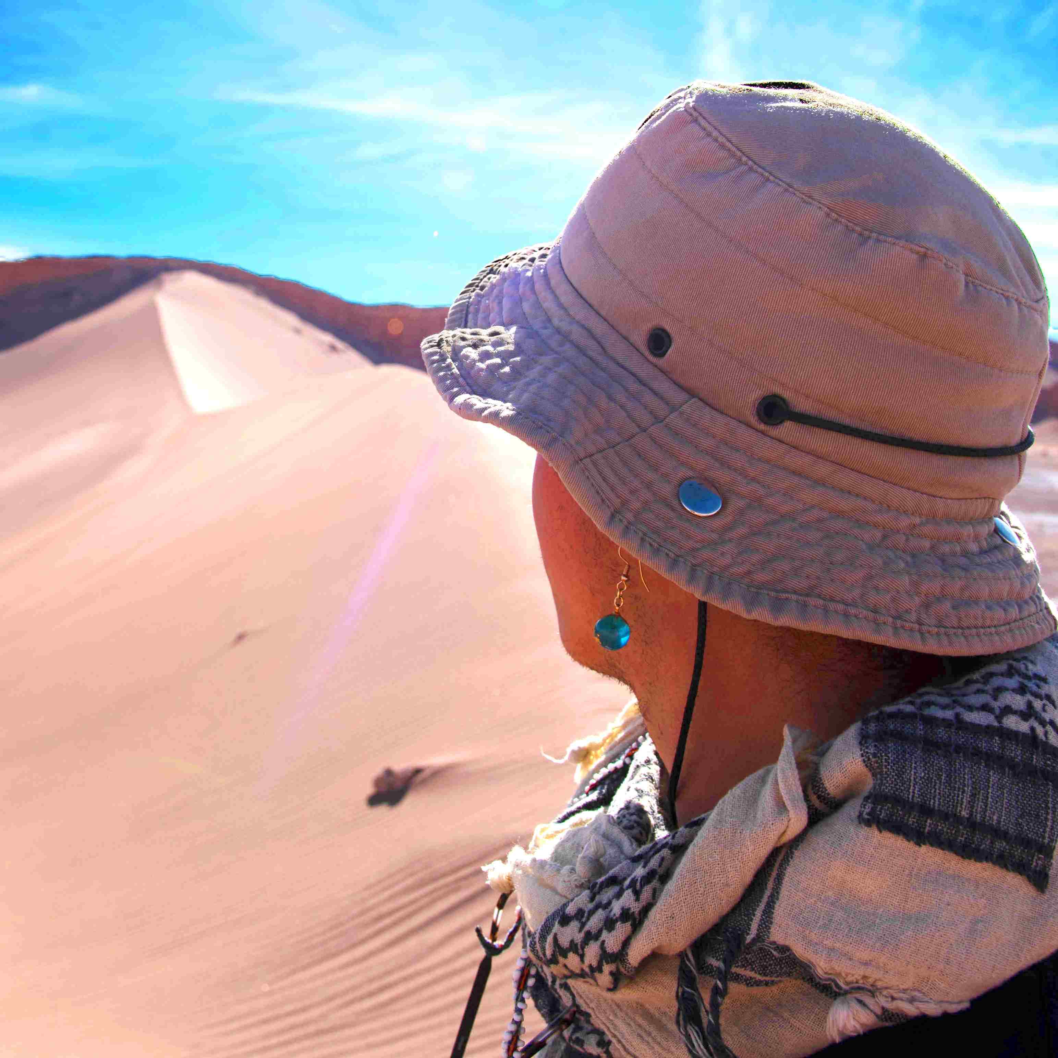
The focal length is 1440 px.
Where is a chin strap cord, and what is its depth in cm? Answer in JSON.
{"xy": [688, 707], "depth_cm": 67.5}
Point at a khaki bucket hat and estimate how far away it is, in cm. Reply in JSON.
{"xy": [782, 367], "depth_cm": 60.1}
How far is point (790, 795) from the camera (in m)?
0.568
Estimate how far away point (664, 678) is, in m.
0.683
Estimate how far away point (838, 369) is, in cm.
59.5
